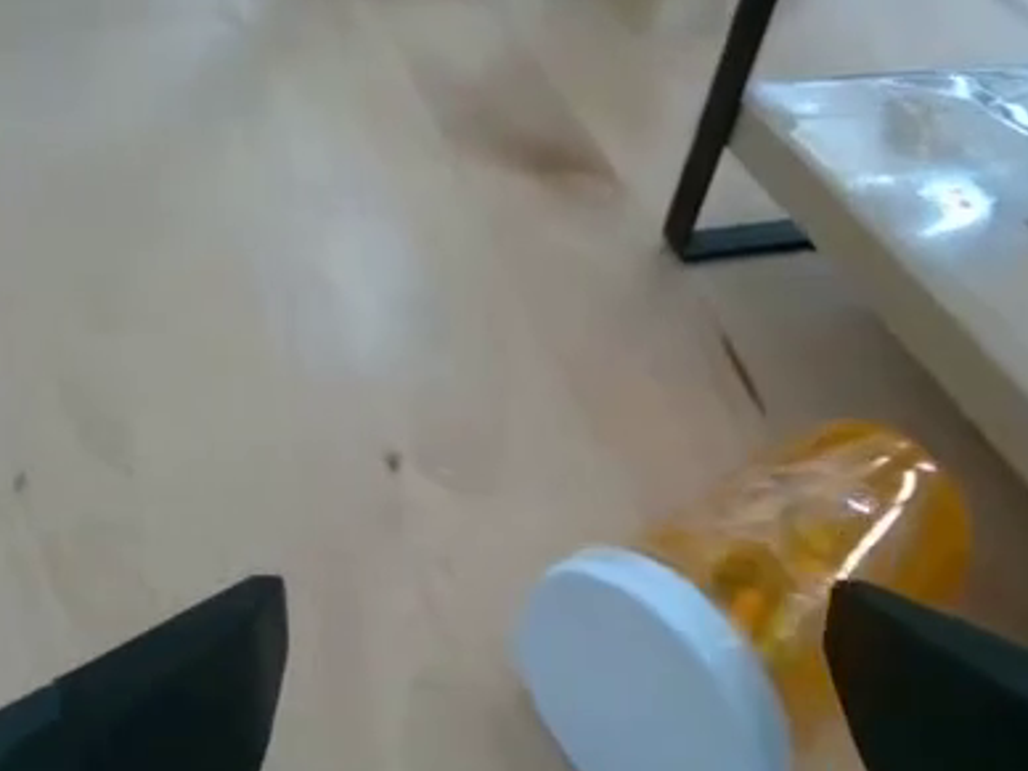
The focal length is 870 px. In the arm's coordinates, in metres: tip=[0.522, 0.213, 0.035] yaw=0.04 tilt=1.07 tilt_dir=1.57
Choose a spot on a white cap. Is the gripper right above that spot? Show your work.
White cap: pixel (637, 661)
Going straight down, the gripper lands at: (528, 755)
Error right in the image ≈ 0.011 m
Error up in the image ≈ 0.001 m
Image right, in the arm's axes = (cos(yaw), sin(yaw)) = (cos(0.04), sin(0.04)) = (0.999, 0.040)
Image up, in the arm's axes = (-sin(yaw), cos(yaw)) = (-0.040, 0.999)
Move = error right × image right + error up × image up = 0.011 × (0.999, 0.040) + 0.001 × (-0.040, 0.999) = (0.011, 0.001) m
New position = tip + move = (0.522, 0.213) + (0.011, 0.001) = (0.533, 0.214) m
Distance to move = √(0.011² + 0.001²) = 0.011 m
Lined up (within 0.02 m)? 0.011 < 0.02, so yes
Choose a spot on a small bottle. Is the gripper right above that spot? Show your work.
Small bottle: pixel (674, 621)
Going straight down, the gripper lands at: (528, 755)
Error right in the image ≈ 0.013 m
Error up in the image ≈ 0.000 m
Image right, in the arm's axes = (cos(yaw), sin(yaw)) = (cos(0.04), sin(0.04)) = (0.999, 0.040)
Image up, in the arm's axes = (-sin(yaw), cos(yaw)) = (-0.040, 0.999)
Move = error right × image right + error up × image up = 0.013 × (0.999, 0.040) + 0.000 × (-0.040, 0.999) = (0.013, 0.001) m
New position = tip + move = (0.522, 0.213) + (0.013, 0.001) = (0.535, 0.214) m
Distance to move = √(0.013² + 0.001²) = 0.013 m
Lined up (within 0.02 m)? 0.013 < 0.02, so yes
